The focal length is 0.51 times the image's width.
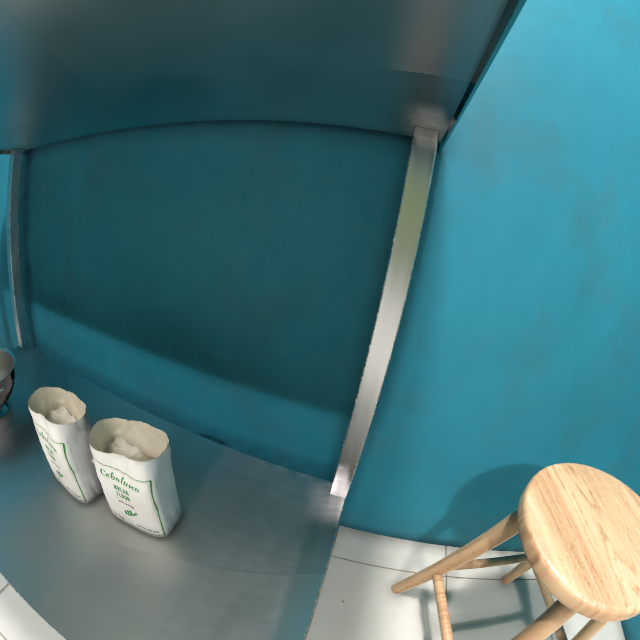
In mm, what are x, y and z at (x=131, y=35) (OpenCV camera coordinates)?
(-159, -240, 163)

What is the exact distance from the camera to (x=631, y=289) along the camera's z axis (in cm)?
39.9

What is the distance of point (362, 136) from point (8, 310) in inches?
56.01

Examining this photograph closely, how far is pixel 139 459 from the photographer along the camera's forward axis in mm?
421

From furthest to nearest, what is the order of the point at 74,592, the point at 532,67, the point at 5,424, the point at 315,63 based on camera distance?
1. the point at 5,424
2. the point at 532,67
3. the point at 74,592
4. the point at 315,63

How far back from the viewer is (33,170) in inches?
25.55

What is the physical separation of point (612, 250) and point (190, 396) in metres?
0.921

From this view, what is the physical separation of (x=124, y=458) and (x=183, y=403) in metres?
0.369

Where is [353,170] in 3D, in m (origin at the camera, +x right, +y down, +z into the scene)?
(0.053, -0.238, 0.476)

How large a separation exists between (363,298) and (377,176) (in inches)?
7.94

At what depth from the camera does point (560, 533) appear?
257 millimetres

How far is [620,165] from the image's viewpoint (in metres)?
0.344

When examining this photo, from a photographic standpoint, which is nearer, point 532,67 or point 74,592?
point 74,592

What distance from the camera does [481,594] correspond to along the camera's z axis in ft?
1.692

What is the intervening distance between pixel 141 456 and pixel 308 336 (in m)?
0.356

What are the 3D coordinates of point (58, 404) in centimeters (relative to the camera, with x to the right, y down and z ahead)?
(-49.0, 15.8, 45.3)

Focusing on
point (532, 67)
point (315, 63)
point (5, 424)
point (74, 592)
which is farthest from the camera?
point (5, 424)

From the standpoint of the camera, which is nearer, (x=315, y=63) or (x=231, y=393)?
(x=315, y=63)

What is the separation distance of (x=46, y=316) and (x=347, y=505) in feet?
3.509

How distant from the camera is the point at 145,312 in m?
0.663

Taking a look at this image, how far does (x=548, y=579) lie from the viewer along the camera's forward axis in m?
0.208

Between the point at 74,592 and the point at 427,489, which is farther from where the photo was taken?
the point at 427,489

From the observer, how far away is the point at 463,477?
0.593m
